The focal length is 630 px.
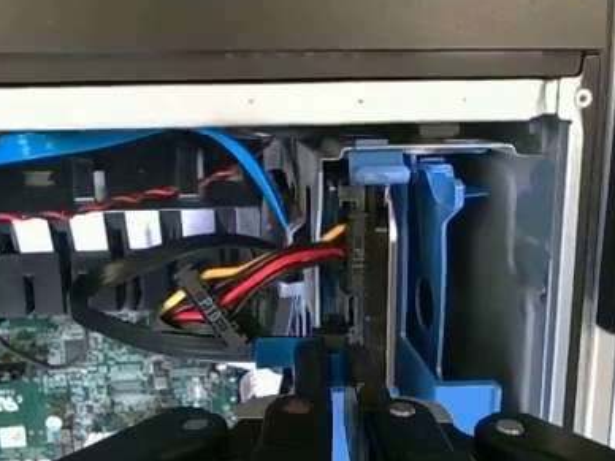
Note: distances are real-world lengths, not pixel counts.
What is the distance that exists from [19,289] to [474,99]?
0.593 feet

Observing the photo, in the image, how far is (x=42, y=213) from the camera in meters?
0.224

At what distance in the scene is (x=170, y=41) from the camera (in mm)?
151

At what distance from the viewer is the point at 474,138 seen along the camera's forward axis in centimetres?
18.8

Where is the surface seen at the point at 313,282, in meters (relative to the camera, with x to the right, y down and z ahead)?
(0.002, 0.018, 0.226)

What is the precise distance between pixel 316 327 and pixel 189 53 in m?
0.102

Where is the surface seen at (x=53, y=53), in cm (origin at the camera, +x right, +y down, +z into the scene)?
(-6.2, -4.3, 14.7)

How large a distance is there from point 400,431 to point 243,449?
26 mm

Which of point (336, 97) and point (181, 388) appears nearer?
point (336, 97)

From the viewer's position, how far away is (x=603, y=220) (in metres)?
0.358

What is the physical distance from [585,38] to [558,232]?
0.178 feet

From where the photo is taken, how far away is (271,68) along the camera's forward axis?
15.7 centimetres

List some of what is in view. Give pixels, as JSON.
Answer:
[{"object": "blue ribbon cable", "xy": [49, 149]}]

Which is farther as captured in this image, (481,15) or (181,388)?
(181,388)

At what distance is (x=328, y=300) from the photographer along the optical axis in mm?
210

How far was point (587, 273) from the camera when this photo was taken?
0.372 metres

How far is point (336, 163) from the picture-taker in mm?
188

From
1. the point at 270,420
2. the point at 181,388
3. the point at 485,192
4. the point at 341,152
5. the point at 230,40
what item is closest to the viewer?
the point at 270,420
